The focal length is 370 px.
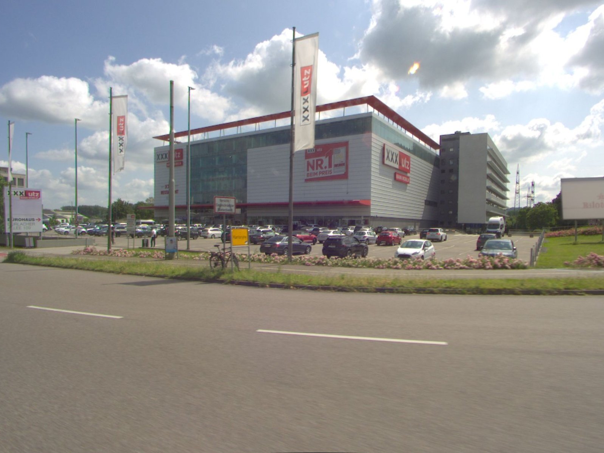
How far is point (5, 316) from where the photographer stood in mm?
6892

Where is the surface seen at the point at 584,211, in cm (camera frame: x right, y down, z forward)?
(3262, -168, 4169)

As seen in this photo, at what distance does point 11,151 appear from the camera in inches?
1385

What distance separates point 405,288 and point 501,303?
2631 mm

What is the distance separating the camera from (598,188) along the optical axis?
4098 centimetres

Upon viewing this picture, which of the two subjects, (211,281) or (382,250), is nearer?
(211,281)

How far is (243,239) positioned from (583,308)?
10.2 meters

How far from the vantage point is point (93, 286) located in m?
11.3

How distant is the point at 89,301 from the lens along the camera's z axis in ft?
28.3

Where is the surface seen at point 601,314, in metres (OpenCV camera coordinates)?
(5.46, 1.54, 6.54)

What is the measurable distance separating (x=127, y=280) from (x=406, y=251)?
15.0 meters

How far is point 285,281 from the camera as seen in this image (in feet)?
37.7

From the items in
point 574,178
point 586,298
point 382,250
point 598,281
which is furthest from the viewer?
point 574,178

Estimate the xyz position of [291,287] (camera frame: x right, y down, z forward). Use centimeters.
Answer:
(-29, 174, 1087)

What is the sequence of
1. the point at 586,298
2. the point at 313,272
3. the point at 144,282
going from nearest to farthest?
the point at 586,298 → the point at 144,282 → the point at 313,272

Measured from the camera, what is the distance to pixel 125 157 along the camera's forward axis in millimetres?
26185

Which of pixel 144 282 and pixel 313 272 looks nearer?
pixel 144 282

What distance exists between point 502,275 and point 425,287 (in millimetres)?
3526

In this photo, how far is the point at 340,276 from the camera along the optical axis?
38.0ft

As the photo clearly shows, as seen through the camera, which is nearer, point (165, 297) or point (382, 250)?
point (165, 297)

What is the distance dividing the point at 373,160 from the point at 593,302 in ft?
242

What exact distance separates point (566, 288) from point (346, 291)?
5406 millimetres

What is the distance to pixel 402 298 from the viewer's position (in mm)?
8757
